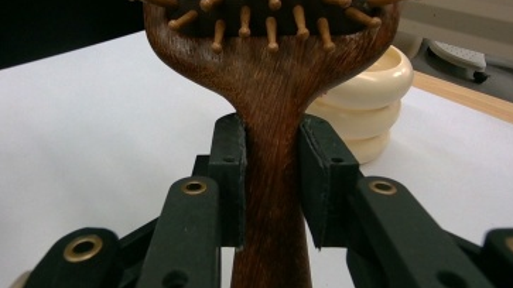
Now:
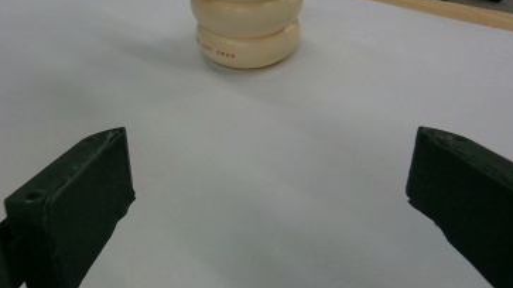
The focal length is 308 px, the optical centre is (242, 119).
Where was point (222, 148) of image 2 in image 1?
[323, 259]
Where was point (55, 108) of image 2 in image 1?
[152, 183]
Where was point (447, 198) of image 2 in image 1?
on the gripper
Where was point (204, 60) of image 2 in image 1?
hidden
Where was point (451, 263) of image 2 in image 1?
out of view
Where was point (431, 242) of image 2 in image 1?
out of view
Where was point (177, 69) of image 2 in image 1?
hidden
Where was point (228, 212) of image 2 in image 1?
out of view
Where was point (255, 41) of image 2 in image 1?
[351, 144]
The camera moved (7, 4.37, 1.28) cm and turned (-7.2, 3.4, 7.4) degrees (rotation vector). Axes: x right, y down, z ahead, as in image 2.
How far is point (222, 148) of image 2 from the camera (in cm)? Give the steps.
Same point in image 1: (323, 259)
Lens distortion: small
Corrected for the turn = (323, 259) rotated by (7.2, -3.4, -7.4) degrees = (314, 203)
Shift in x = 314 - 222 = 92 px
Pixels from centre = 314 - 242 = 72 px
Depth = (focal length · move right - pixels from centre · move ahead) / shift = (308 · 7 - 72 · 1.28) / 92 = (2156 - 92.16) / 92 = 2063.84 / 92 = 22.4 cm
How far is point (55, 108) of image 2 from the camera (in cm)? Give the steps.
Same point in image 1: (152, 183)
Lens distortion: small
Corrected for the turn = (152, 183) rotated by (7.2, -3.4, -7.4) degrees = (140, 156)
Shift in x = 140 - 55 = 85 px
Pixels from centre = 140 - 242 = -102 px
Depth = (focal length · move right - pixels from centre · move ahead) / shift = (308 · 7 - (-102) · 1.28) / 85 = (2156 - (-130.56)) / 85 = 2286.56 / 85 = 26.9 cm
